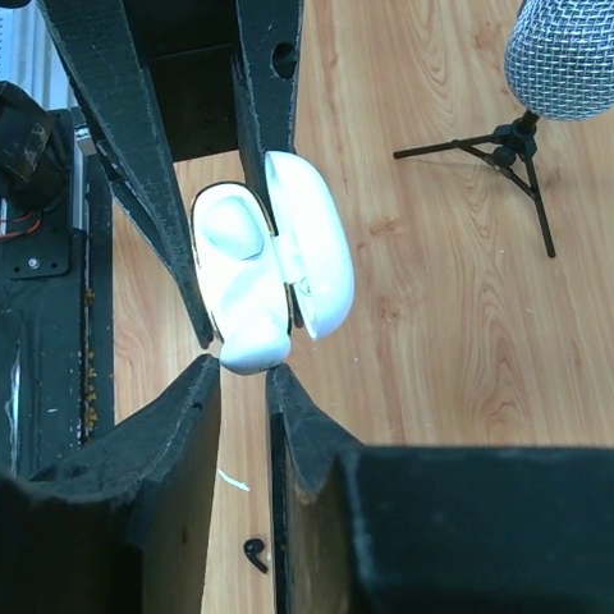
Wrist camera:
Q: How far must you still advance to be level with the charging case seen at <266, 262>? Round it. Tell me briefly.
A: Looks like 2 centimeters.
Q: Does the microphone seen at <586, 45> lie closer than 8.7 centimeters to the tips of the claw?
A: no
